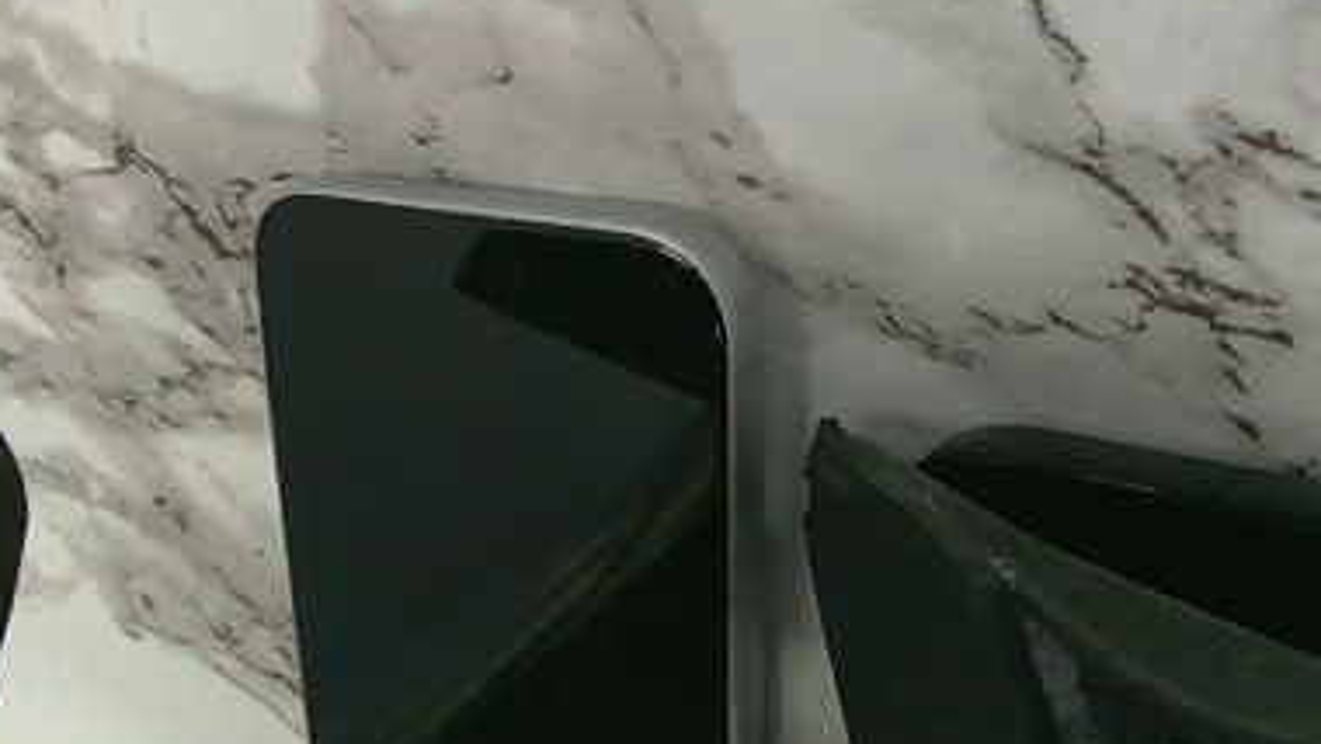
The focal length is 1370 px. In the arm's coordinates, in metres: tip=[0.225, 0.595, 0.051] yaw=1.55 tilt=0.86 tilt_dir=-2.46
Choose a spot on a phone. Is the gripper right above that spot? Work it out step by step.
Phone: at (509, 394)
Where the gripper would land: (525, 421)
Gap right in the picture ≈ -0.002 m
Gap up in the picture ≈ 0.004 m
Picture right, in the arm's axes = (cos(yaw), sin(yaw)) = (cos(1.55), sin(1.55)) = (0.021, 1.000)
Picture up, in the arm's axes = (-sin(yaw), cos(yaw)) = (-1.000, 0.021)
Move = gap right × picture right + gap up × picture up = -0.002 × (0.021, 1.000) + 0.004 × (-1.000, 0.021) = (-0.004, -0.002) m
Goal = tip + move = (0.225, 0.595) + (-0.004, -0.002) = (0.221, 0.593) m
Distance to move = √((-0.004)² + (-0.002)²) = 0.004 m
Lined up (within 0.02 m)? 0.004 < 0.02, so yes
